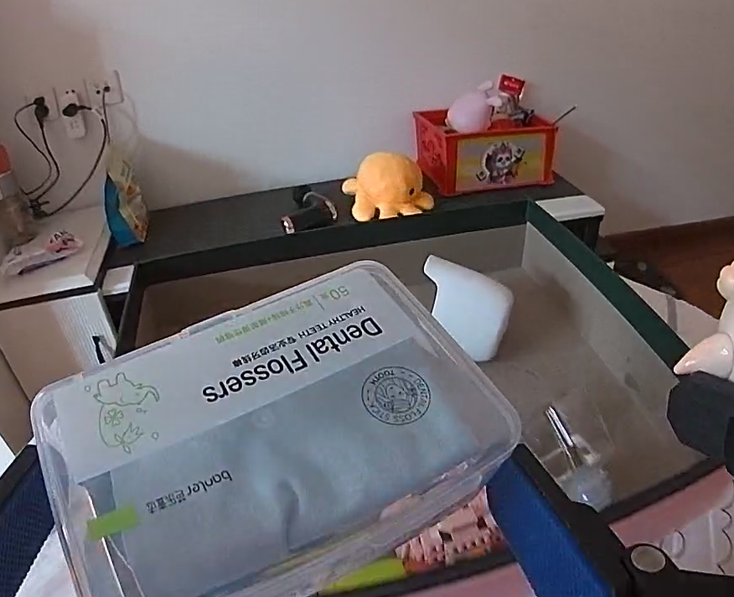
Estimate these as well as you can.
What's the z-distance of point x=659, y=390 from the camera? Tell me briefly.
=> About 9.6 inches from the camera.
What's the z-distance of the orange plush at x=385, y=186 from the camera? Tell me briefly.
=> About 43.5 inches from the camera.
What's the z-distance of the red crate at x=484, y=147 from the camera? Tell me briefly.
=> About 47.5 inches from the camera.
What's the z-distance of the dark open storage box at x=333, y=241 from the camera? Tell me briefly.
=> About 13.3 inches from the camera.
